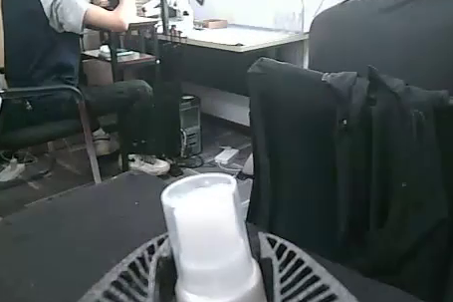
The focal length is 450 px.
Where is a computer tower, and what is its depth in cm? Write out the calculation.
Pixel: (189, 103)
Edges: (189, 95), (191, 154)
Apparent size = √((191 − 189)² + (154 − 95)²) = 59 px
Physical size ≈ 30.5 cm
Distance = focal length × physical size ÷ apparent size = 450 × 30.5 ÷ 59 = 232.6 cm
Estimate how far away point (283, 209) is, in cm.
75.1
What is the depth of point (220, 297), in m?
0.117
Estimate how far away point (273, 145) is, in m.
0.716
